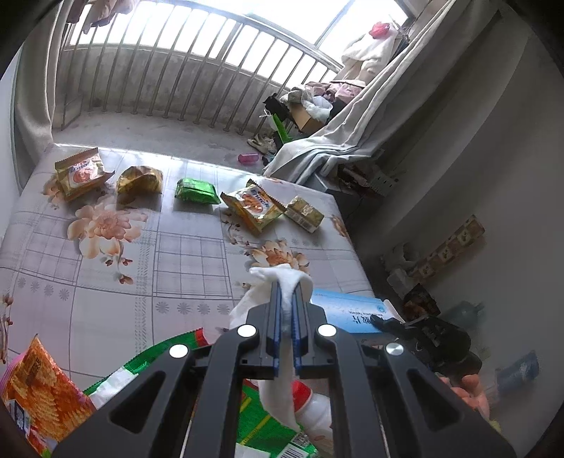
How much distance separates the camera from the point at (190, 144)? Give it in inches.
53.8 in
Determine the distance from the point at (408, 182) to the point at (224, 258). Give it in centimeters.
128.2 cm
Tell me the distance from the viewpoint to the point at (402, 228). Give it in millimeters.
1336 mm
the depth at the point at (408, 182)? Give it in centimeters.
116.3 cm
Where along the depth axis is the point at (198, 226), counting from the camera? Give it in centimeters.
31.6 cm
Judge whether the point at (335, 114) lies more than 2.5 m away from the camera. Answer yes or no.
No
